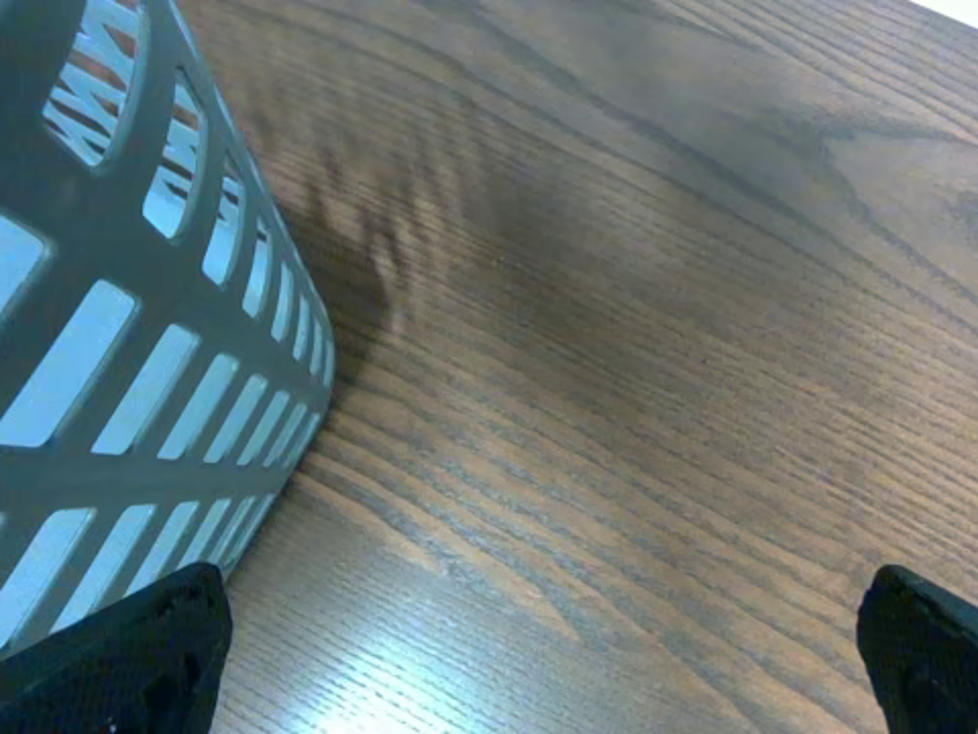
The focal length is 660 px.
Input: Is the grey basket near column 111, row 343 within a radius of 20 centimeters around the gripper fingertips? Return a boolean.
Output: True
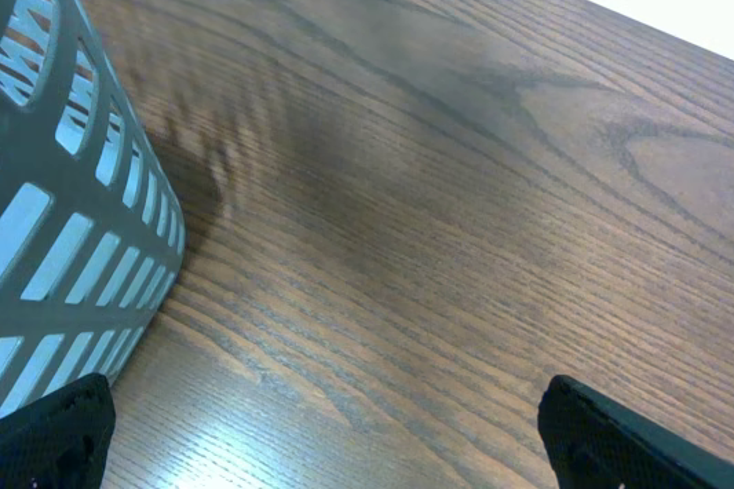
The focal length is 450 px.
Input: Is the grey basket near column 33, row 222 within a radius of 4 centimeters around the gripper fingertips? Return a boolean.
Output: False
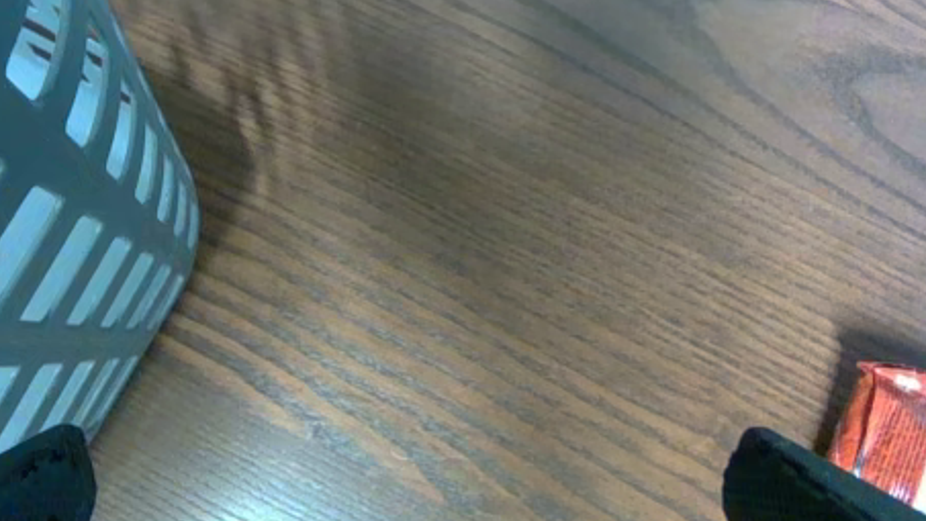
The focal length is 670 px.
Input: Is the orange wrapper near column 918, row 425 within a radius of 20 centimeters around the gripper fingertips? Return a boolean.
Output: False
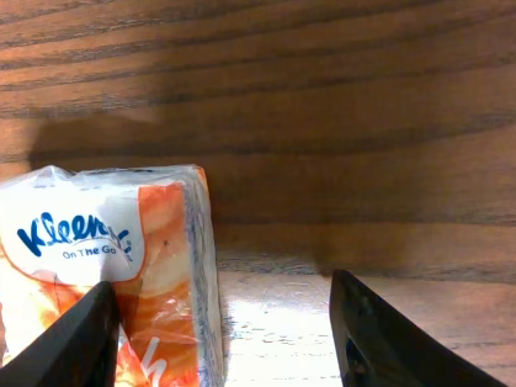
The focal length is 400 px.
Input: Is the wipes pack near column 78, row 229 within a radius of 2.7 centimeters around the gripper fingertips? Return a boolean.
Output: False
